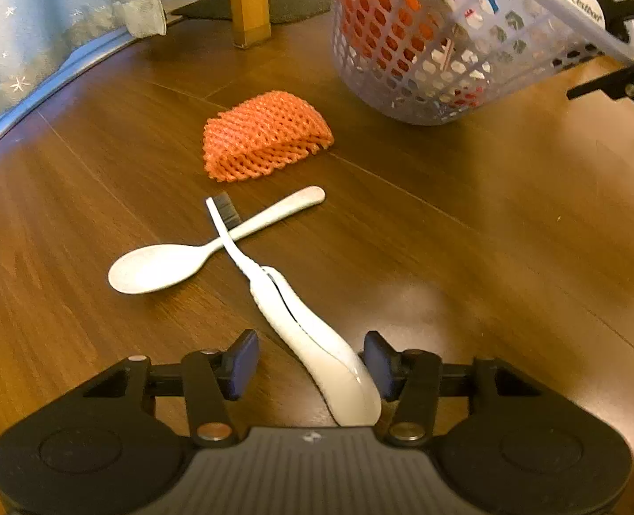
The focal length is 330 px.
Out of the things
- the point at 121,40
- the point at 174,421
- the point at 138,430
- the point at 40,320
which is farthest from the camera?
the point at 121,40

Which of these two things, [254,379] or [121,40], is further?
[121,40]

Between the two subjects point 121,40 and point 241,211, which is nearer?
point 241,211

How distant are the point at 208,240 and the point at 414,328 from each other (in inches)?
5.60

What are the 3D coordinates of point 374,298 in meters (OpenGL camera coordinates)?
(0.034, -0.024, -0.191)

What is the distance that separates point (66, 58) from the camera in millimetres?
378

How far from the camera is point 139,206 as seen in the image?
0.234 metres

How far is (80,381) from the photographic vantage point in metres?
0.162

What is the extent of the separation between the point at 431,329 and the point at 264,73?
12.91 inches

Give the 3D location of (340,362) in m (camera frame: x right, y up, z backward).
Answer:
(0.011, -0.051, -0.157)

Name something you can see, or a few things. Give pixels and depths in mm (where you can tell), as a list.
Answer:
- rough orange foam net sleeve (267,136)
- matt cream plastic spoon (157,266): 190 mm
- white spoon (187,254): 199 mm
- glossy white plastic toothbrush (320,343): 162 mm
- dark brown wooden floor (474,223): 218 mm

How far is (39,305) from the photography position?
0.189 meters

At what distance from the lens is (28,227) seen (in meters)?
0.231

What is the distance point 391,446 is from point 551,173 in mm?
305

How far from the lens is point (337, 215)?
22.3 centimetres

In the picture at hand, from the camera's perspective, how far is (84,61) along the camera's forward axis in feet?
1.400

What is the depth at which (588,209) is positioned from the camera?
0.227 meters

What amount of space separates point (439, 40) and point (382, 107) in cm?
11.2
